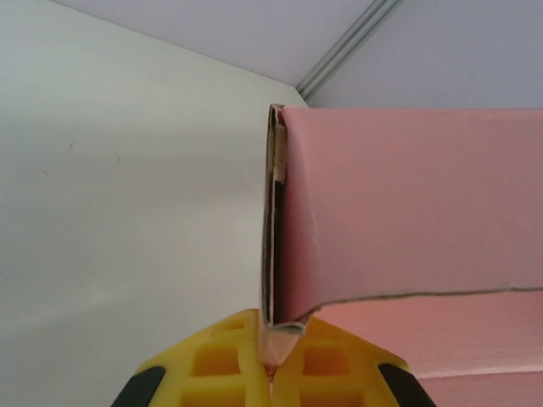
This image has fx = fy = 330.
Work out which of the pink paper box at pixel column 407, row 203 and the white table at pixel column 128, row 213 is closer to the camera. The pink paper box
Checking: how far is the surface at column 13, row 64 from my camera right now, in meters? Approximately 0.289 meters
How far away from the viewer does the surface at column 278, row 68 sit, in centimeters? Approximately 69.3 centimeters
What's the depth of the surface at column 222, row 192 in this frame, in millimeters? Approximately 375 millimeters
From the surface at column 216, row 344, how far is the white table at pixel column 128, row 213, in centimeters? Approximately 23.4 centimeters
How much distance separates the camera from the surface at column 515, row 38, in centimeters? Approximately 53.9 centimeters
